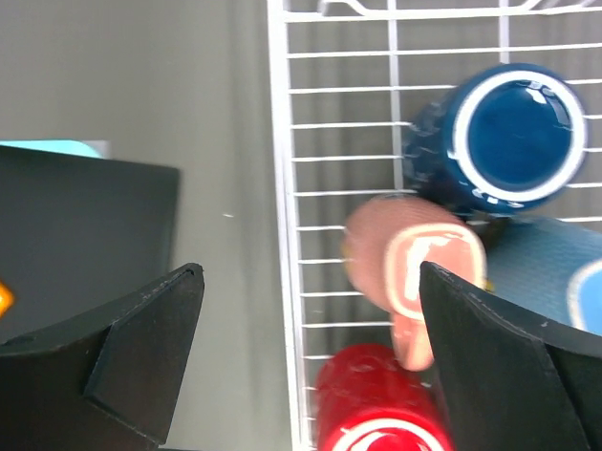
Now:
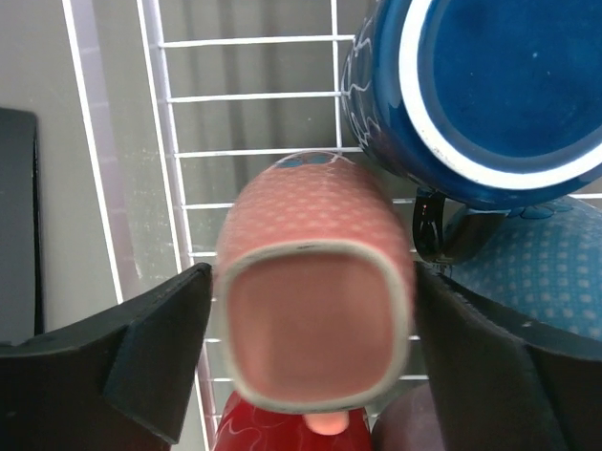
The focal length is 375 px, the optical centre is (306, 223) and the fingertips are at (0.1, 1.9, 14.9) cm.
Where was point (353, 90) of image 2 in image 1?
[423, 152]
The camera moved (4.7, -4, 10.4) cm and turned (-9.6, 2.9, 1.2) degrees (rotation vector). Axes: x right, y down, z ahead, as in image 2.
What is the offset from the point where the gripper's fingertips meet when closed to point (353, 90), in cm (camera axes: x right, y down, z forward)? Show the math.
Same point in image 1: (423, 152)
Lens distortion: small
With the camera's turn undone = (423, 152) rotated by (9.6, -2.9, -1.2) degrees = (405, 83)
Shift in x = 405 − 353 = 52 px
Pixels from centre = 405 − 306 = 99 px
Depth = (focal length × move right − pixels from centre × move ahead) / shift = (375 × 4.7 − 99 × 10.4) / 52 = (1762.5 − 1029.6) / 52 = 732.9 / 52 = 14.1 cm
Right of the camera = (x − centre x) × depth / focal length = (353 − 306) × 14.1 / 375 = 1.8 cm
Down from the camera = (y − centre y) × depth / focal length = (90 − 223) × 14.1 / 375 = -5.0 cm
Offset = (right, down, depth) − fingertips = (1.8, -5.0, 14.1) − (0.1, 1.9, 14.9) = (1.7, -6.9, -0.8) cm
Between the fingers? no
